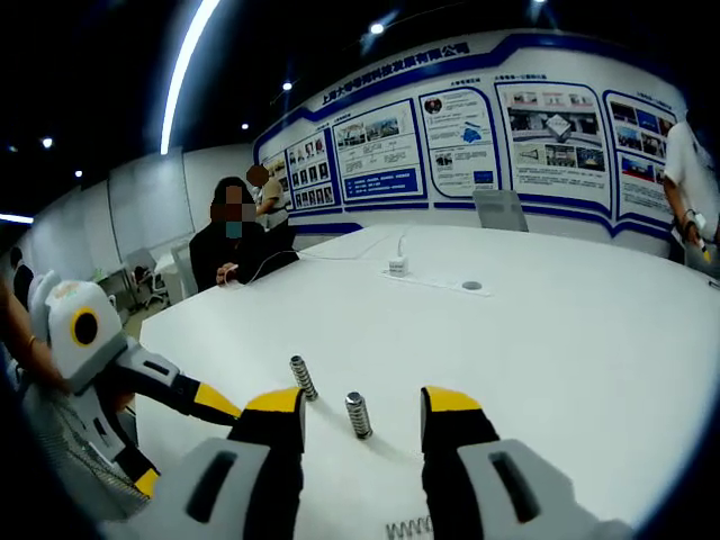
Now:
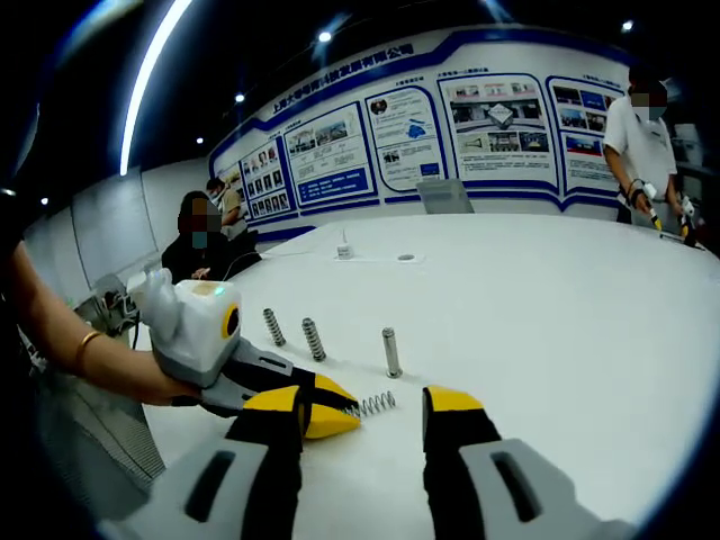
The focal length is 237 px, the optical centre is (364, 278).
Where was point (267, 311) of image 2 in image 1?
[296, 359]
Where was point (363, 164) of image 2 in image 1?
[414, 165]
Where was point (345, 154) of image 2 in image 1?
[396, 152]
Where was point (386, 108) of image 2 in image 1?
[441, 108]
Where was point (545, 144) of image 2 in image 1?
[601, 163]
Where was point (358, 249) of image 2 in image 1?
[411, 264]
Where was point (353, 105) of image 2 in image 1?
[406, 102]
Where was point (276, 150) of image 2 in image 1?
[323, 141]
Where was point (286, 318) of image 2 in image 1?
[321, 356]
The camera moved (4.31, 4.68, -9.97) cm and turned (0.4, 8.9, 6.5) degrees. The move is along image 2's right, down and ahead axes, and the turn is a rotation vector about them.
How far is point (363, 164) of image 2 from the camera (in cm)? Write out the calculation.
Match in image 1: (414, 165)
Lens distortion: too large to triangulate
Depth ≈ 229.9 cm
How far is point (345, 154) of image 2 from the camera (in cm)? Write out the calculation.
Match in image 1: (396, 152)
Lens distortion: too large to triangulate
Depth ≈ 233.4 cm
